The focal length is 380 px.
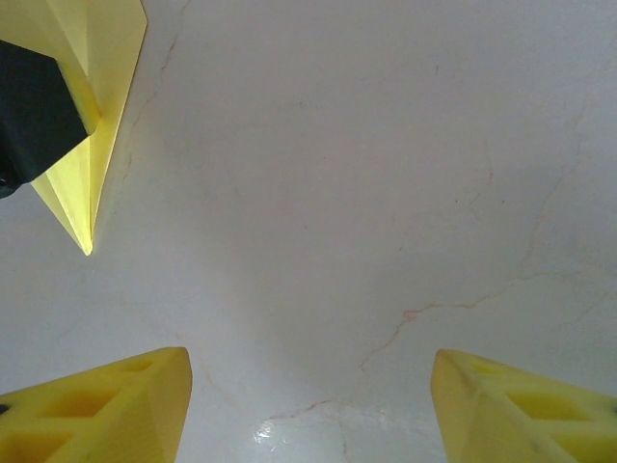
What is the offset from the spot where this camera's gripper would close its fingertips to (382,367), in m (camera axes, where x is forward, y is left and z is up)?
(0.049, -0.027, -0.018)

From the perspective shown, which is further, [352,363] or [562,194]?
[352,363]

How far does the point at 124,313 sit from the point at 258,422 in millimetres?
100

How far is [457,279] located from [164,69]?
16.7 cm

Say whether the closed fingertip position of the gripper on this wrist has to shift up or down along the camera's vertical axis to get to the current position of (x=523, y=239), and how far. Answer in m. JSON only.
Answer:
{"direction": "up", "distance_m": 0.031}

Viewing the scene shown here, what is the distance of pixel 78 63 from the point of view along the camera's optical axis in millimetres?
214

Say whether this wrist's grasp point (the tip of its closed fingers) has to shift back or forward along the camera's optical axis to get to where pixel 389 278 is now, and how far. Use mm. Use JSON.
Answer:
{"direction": "forward", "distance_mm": 46}

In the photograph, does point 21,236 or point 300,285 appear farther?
point 21,236

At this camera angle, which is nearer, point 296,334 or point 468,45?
point 468,45

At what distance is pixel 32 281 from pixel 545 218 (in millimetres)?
304

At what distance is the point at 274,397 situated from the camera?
0.551 feet

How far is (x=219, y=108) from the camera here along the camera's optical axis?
0.568 feet

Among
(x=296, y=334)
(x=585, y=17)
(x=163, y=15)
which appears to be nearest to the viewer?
(x=585, y=17)

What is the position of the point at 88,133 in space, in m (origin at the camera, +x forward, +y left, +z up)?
(0.187, 0.109, 0.049)

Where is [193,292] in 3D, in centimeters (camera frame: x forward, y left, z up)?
(18.8, 5.6, -3.0)

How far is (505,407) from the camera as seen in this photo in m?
0.065

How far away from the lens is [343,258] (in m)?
0.148

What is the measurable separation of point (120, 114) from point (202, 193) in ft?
0.241

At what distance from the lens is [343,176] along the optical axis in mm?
146

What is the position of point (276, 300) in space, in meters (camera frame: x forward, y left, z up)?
(0.164, 0.013, -0.030)

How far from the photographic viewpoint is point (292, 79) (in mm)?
154

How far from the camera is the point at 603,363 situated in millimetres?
110

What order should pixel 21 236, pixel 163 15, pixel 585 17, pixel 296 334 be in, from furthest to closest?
pixel 21 236, pixel 163 15, pixel 296 334, pixel 585 17

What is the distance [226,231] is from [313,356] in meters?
0.068

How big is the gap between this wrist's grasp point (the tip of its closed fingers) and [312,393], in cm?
7.3

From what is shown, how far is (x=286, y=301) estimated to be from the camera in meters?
0.162

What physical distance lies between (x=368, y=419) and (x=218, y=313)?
8.2 centimetres
